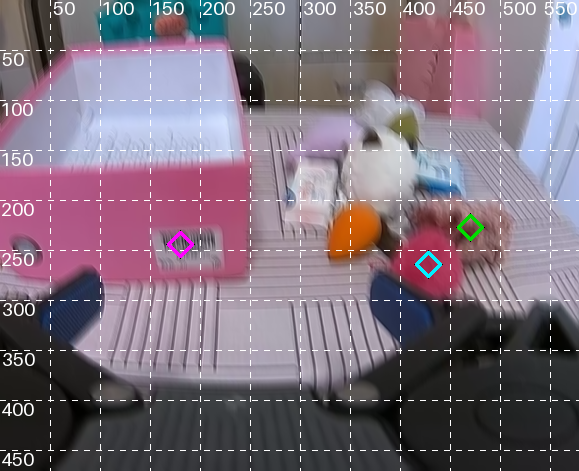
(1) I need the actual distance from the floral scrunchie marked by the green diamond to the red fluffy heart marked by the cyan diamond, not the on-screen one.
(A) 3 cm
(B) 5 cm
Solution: (B) 5 cm
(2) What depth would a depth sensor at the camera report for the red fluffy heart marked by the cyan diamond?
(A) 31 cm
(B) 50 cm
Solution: (A) 31 cm
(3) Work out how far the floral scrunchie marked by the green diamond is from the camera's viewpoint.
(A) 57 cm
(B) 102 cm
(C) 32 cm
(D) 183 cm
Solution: (C) 32 cm
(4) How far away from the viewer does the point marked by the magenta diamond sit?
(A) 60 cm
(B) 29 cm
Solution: (B) 29 cm
